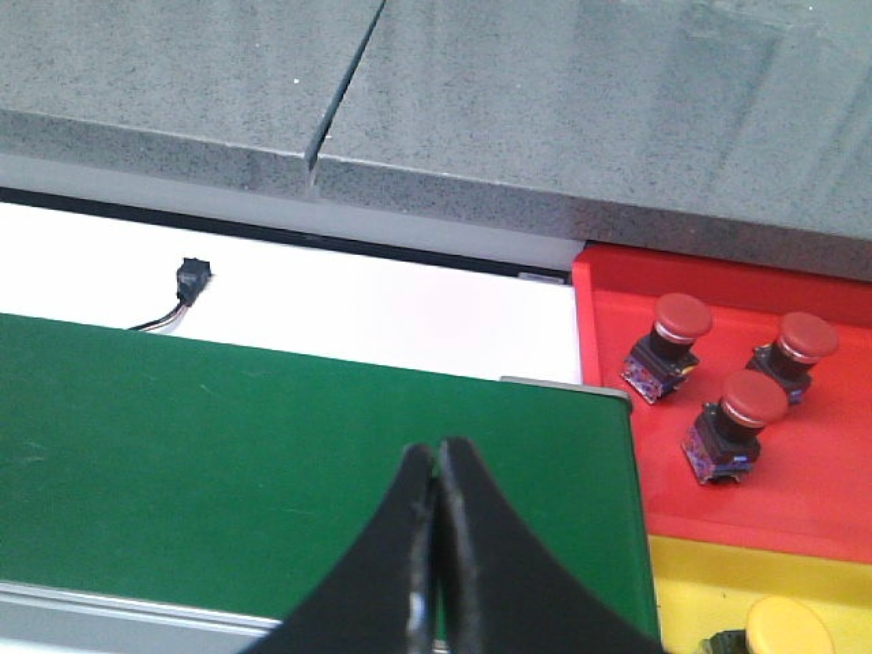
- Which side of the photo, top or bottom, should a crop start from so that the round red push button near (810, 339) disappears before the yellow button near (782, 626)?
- top
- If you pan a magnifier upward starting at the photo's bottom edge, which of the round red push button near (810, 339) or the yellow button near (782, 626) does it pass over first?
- the yellow button
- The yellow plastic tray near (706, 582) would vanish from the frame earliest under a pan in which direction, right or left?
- left
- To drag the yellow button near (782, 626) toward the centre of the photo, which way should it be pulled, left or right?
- left
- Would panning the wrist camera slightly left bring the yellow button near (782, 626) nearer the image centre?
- no
